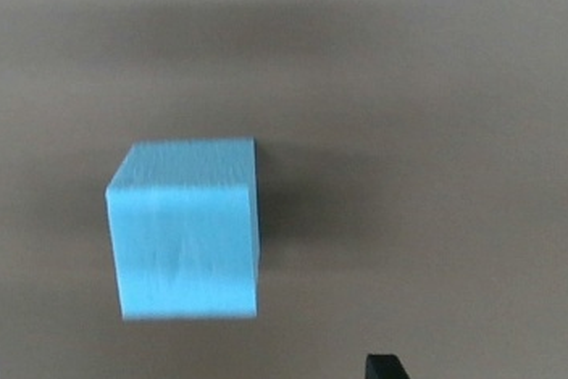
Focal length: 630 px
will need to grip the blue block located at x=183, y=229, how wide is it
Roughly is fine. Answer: 6 cm
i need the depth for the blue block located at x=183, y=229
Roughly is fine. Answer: 26 cm
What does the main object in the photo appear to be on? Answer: A plain grey-brown surface
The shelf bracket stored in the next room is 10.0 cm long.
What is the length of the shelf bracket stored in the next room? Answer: 10.0 cm
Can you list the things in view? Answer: A blue block, a plain surface, a small black tip
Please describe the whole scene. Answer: A light blue block sits left of centre against a plain grey-brown surface, with a soft shadow to its right. A small black piece, probably part of the gripper, pokes in at the bottom edge. The picture is slightly blurry and the rest of the surface is empty.
